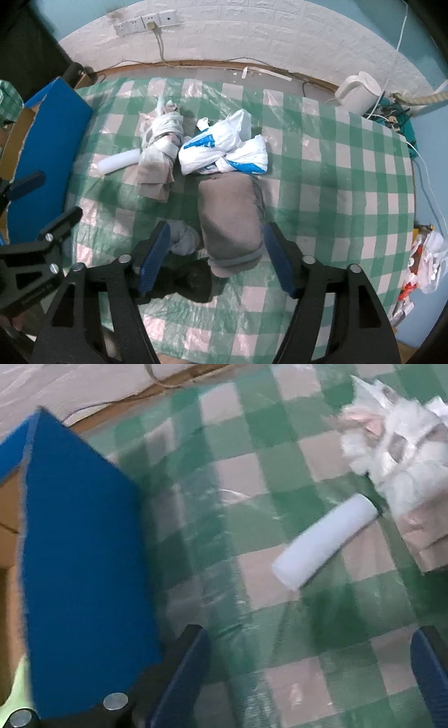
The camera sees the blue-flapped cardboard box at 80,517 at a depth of 201 mm.
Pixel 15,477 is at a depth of 234 mm.
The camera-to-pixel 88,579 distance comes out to 188 mm.
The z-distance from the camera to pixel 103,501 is 231 mm.
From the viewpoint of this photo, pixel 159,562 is 247 mm away.
